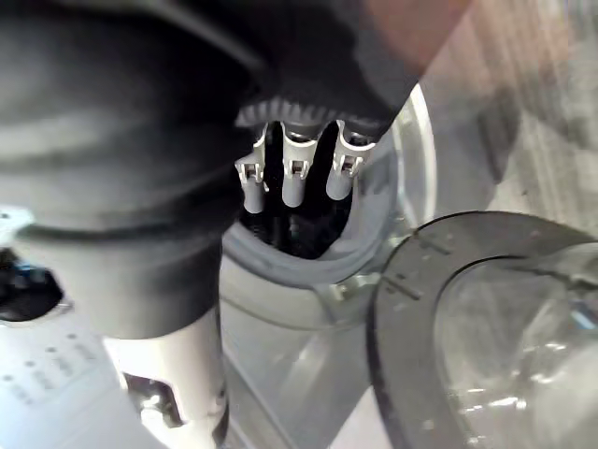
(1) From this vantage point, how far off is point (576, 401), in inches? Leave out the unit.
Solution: 7.7
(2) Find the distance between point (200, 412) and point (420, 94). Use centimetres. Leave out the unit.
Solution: 53.3
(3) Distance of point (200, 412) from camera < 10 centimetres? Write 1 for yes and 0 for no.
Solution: 1
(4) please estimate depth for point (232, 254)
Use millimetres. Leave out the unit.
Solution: 280
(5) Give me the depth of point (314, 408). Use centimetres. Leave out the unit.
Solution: 28.2
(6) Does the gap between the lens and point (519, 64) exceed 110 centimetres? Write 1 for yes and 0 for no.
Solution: 0
